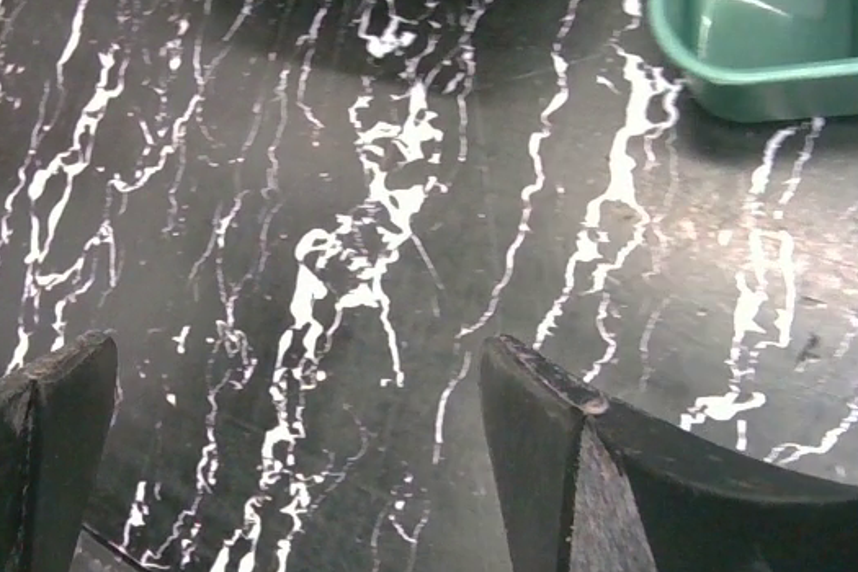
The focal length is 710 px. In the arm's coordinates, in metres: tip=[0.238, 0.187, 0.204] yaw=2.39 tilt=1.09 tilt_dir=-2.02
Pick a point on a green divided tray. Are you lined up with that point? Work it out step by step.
Green divided tray: pixel (837, 0)
Spot straight below the gripper: (521, 353)
Error right in the image ≈ 0.128 m
Error up in the image ≈ 0.132 m
Image right, in the arm's axes = (cos(yaw), sin(yaw)) = (cos(2.39), sin(2.39)) = (-0.731, 0.683)
Image up, in the arm's axes = (-sin(yaw), cos(yaw)) = (-0.683, -0.731)
Move = error right × image right + error up × image up = 0.128 × (-0.731, 0.683) + 0.132 × (-0.683, -0.731) = (-0.184, -0.009) m
Target = tip + move = (0.238, 0.187) + (-0.184, -0.009) = (0.054, 0.178) m
Length of the move = √((-0.184)² + (-0.009)²) = 0.184 m
Lined up (within 0.02 m)? 0.184 ≥ 0.02, so no
